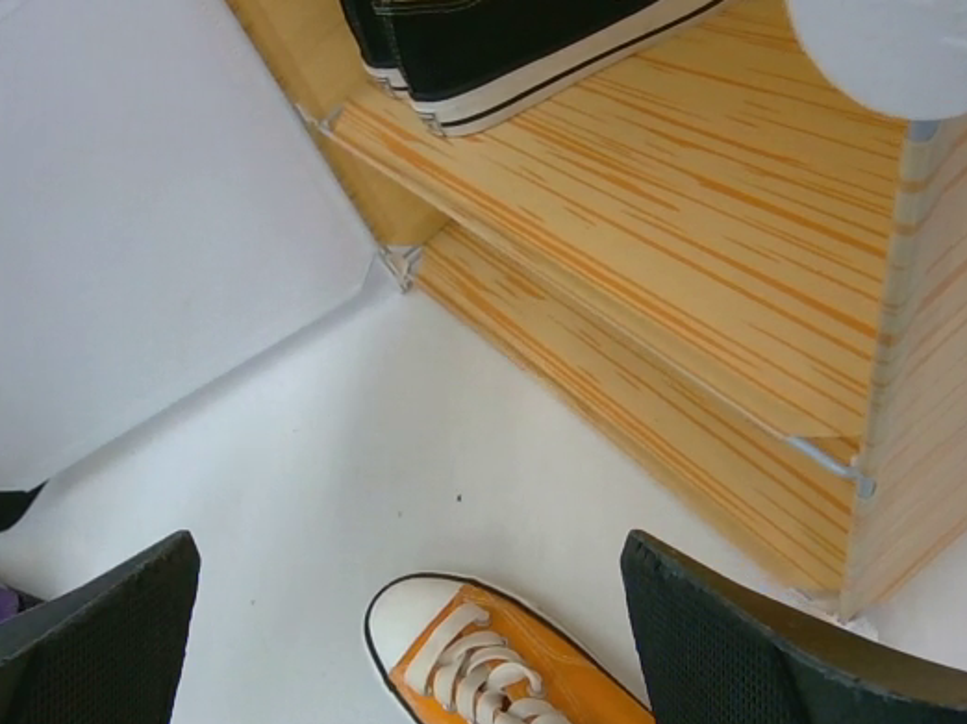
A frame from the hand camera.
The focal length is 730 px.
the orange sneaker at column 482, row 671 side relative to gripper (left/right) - Right
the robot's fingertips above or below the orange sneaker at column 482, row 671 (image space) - Above
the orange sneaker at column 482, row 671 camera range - 34.7 centimetres
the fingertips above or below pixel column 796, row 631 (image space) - Above
